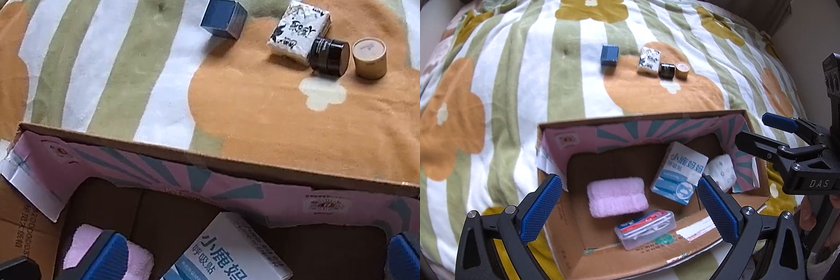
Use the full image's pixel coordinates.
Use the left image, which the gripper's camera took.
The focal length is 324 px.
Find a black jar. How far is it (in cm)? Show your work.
Location: (328, 56)
Edges: (308, 53), (350, 61)
Size in pixels = sqrt((350 - 308)^2 + (61 - 53)^2) = 43 px
Physical size: about 4.2 cm
Distance = focal length * physical size / size in pixels = 324 * 4.2 / 43 = 31.6 cm
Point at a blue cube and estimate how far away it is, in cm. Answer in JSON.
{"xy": [225, 18], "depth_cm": 33.9}
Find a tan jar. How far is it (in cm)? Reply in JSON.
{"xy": [370, 58], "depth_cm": 28.2}
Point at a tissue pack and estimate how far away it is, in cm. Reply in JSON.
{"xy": [300, 31], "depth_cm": 31.8}
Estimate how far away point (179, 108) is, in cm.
32.4
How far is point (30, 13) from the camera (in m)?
0.39
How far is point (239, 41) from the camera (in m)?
0.36
